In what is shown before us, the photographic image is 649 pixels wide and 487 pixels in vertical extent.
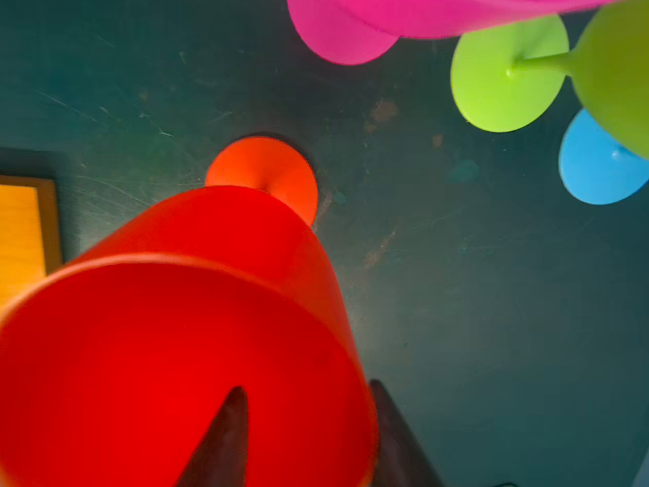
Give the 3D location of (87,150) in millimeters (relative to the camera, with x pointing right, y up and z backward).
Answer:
(-148, 54, -202)

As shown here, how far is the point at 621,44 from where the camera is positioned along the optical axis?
115 millimetres

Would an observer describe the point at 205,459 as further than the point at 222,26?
No

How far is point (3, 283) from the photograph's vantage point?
0.21 metres

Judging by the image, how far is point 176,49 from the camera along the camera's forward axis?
7.43 inches

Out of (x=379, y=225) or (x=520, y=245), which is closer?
(x=379, y=225)

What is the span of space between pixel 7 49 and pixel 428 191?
10.66 inches

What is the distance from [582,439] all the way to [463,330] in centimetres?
16.8

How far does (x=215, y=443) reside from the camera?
73 mm

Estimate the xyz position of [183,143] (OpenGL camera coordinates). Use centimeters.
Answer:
(-8.9, 6.0, -20.9)

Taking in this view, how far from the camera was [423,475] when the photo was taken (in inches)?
2.76

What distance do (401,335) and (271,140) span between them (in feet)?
0.56

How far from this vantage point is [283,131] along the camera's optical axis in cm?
21.5

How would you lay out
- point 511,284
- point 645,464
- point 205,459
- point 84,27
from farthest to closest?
point 645,464 > point 511,284 > point 84,27 > point 205,459

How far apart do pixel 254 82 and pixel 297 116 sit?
32mm

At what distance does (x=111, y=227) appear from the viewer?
22.1 cm

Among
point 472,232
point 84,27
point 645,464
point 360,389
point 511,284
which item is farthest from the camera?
point 645,464

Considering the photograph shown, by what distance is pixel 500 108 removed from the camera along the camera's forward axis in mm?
227

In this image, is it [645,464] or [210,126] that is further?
[645,464]

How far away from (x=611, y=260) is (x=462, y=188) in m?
0.14

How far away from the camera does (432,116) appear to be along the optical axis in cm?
22.5

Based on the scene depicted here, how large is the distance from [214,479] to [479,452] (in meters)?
0.34

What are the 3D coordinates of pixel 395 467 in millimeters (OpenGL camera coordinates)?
(13, -40, -74)
